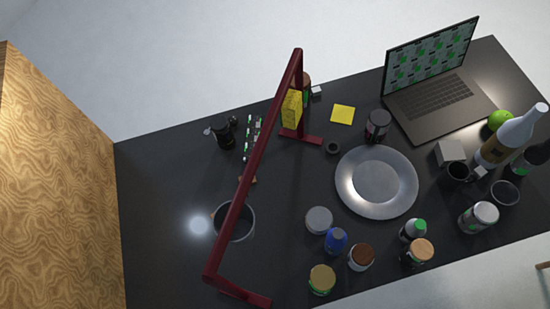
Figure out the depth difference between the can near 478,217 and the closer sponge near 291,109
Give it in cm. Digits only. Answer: 14.8
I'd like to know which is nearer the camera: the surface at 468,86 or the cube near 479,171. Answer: cube near 479,171
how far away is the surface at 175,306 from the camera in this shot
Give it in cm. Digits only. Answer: 101.7
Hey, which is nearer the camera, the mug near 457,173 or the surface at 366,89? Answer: mug near 457,173
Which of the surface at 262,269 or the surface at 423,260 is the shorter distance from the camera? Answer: surface at 423,260
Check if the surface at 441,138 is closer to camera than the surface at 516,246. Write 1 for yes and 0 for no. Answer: 1
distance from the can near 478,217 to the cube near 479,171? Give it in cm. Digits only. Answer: 21.4
